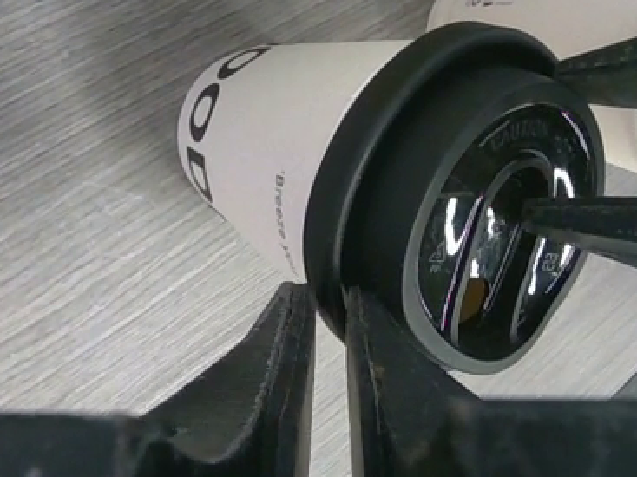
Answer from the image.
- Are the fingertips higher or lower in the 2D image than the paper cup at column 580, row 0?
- Lower.
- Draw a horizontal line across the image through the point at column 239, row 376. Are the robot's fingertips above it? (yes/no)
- Yes.
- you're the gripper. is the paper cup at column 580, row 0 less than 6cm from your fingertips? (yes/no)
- No.
